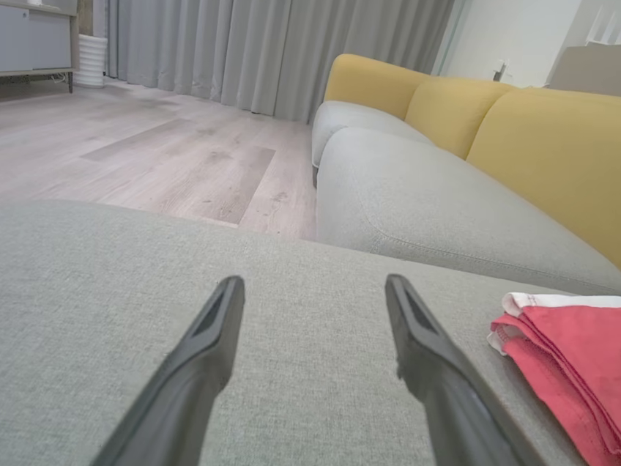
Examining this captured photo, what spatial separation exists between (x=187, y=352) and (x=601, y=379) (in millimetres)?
251

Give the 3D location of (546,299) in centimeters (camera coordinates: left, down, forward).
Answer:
(-18.0, 5.0, 26.6)

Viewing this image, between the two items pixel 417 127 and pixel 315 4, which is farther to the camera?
pixel 315 4

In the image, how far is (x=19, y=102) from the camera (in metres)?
1.976

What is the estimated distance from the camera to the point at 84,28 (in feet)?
8.665

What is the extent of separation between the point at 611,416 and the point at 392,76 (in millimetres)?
2698

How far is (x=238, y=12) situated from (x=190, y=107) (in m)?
0.976

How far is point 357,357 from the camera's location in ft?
0.762

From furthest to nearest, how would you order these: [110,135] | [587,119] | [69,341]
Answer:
[110,135]
[587,119]
[69,341]

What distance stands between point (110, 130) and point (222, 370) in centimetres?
213.9

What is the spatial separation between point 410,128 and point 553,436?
1.884 m

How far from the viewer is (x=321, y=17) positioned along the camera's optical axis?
10.486ft

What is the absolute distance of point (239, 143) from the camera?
89.39 inches

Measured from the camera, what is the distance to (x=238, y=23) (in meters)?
3.209

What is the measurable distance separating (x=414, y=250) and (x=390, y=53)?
3219 millimetres

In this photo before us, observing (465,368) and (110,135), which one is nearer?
(465,368)

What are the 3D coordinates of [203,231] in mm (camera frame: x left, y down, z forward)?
(108, -1, 365)

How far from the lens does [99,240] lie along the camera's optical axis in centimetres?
30.6

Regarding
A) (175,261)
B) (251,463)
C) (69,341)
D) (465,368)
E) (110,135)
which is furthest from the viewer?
(110,135)

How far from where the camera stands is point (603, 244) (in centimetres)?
78.2

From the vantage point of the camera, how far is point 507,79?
6.519ft

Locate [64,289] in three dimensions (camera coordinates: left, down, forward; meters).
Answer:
(0.166, 0.038, 0.237)

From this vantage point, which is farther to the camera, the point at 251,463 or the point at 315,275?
the point at 315,275
